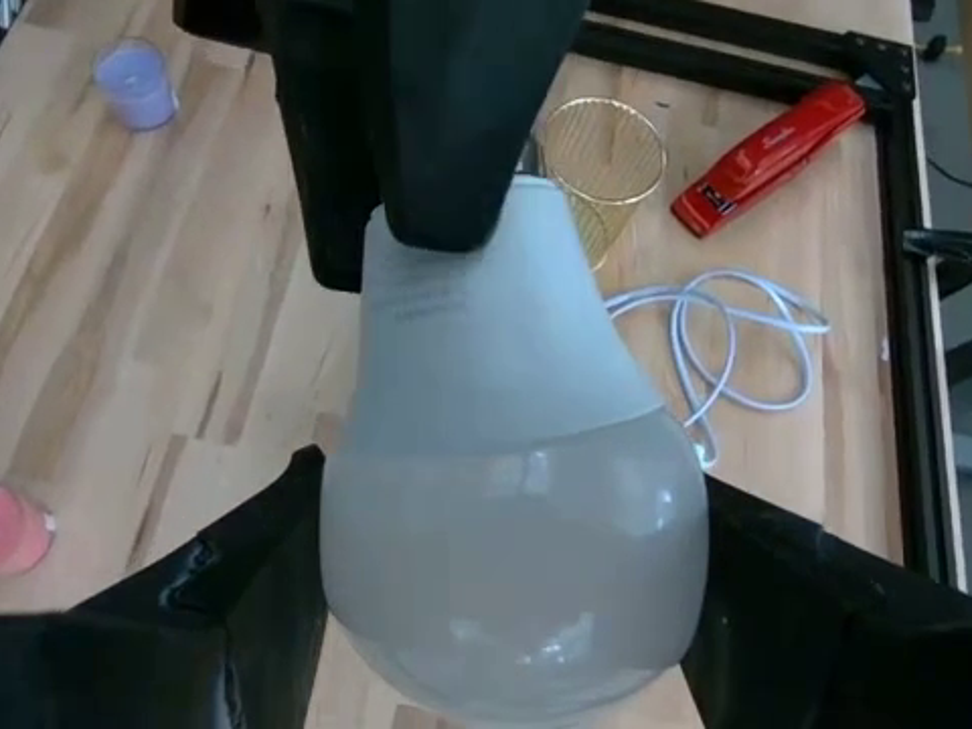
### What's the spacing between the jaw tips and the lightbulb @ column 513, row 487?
1.3in

